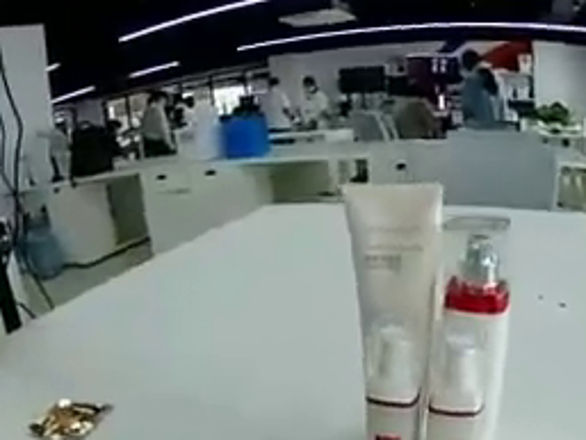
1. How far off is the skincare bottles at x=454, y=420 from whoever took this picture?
221 mm
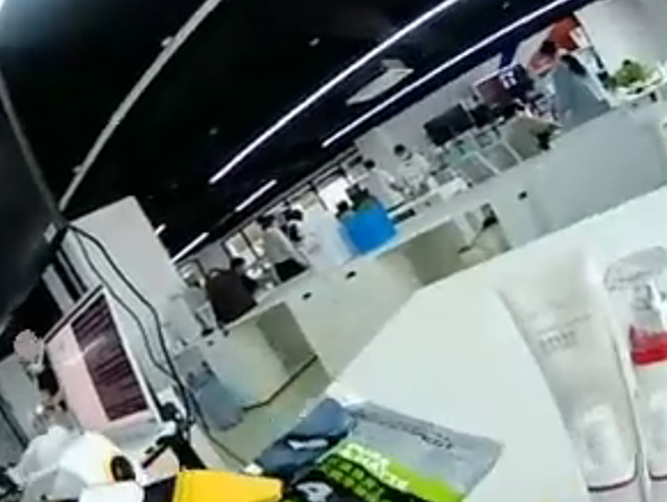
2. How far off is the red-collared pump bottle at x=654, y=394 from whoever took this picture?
188 mm
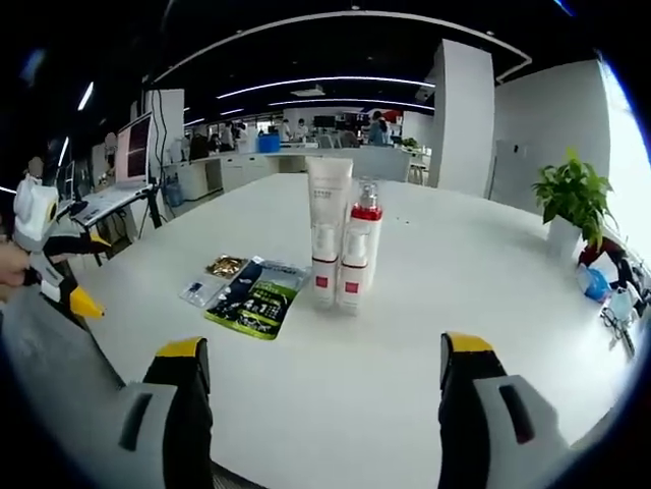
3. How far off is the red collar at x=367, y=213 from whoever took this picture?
251 mm
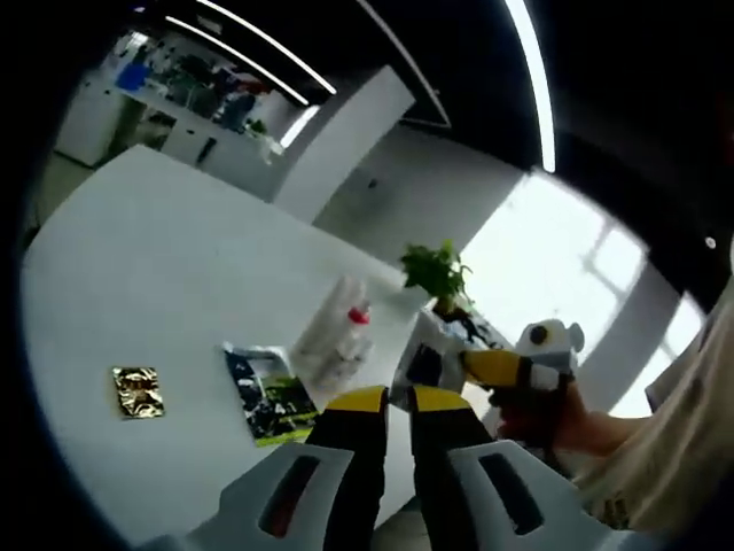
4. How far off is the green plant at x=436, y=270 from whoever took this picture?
1082 mm
